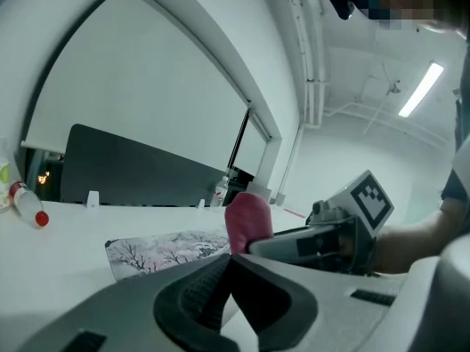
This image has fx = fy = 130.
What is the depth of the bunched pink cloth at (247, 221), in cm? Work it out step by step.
Real size ≈ 5.6 cm
Opposite edges: (226, 225), (270, 218)
Size in pixels = sqrt((270 - 226)^2 + (225 - 218)^2) = 45 px
Distance from the camera = focal length * real size / size in pixels = 130 * 5.6 / 45 = 16.2 cm
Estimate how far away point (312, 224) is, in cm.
18.0
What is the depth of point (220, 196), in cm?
78.1
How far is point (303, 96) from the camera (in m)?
2.050
